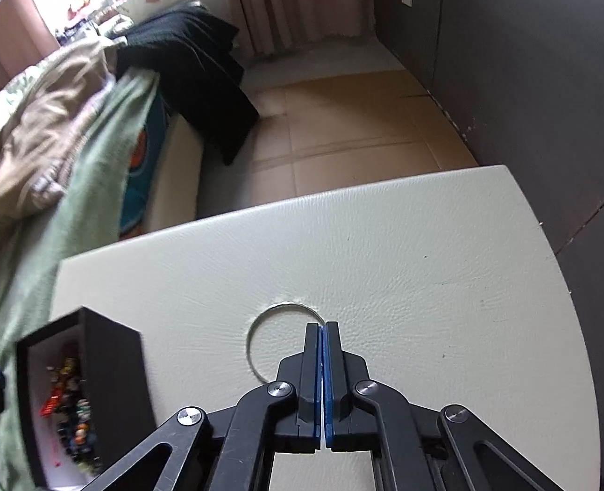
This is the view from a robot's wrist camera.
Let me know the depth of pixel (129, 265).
I'd say 209 millimetres.
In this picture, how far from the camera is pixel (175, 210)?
Its depth is about 581 millimetres.
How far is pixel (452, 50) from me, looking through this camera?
Approximately 653 millimetres.
